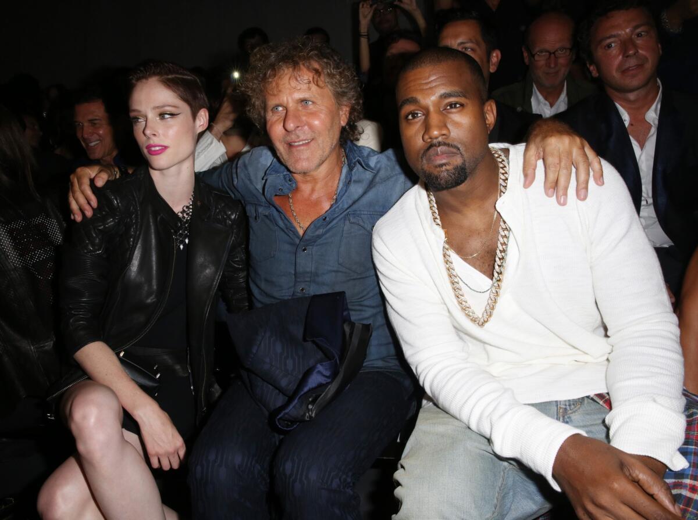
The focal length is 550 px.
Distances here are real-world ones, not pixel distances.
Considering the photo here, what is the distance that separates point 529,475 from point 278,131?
1.39 metres

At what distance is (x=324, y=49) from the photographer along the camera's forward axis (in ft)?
6.97

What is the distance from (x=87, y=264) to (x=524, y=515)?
1.60 meters

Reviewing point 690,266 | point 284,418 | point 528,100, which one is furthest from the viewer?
point 528,100

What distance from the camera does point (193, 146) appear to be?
83.2 inches

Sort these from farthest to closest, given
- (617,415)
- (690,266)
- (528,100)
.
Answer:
(528,100), (690,266), (617,415)

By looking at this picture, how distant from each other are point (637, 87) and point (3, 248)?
275cm

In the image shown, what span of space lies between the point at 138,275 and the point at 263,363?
1.99 feet

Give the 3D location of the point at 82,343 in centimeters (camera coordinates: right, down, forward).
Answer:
(-89, 28, 184)

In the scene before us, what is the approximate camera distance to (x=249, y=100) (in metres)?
2.26

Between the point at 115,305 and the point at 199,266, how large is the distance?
32cm

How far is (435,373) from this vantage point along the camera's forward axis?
1622mm

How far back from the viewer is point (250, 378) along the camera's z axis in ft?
5.90

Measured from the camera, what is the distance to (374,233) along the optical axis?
6.18ft

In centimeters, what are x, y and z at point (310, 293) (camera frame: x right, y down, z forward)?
(-14, 12, 198)

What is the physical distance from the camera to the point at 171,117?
2045 millimetres

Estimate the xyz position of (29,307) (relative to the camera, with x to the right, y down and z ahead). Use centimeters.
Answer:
(-126, 19, 218)

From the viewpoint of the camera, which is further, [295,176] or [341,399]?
[295,176]

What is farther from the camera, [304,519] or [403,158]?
[403,158]

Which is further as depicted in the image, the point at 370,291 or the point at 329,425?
the point at 370,291

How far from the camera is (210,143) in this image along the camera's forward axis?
2.99m

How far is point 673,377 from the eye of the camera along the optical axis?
1.40 m

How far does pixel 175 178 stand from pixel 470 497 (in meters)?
1.48
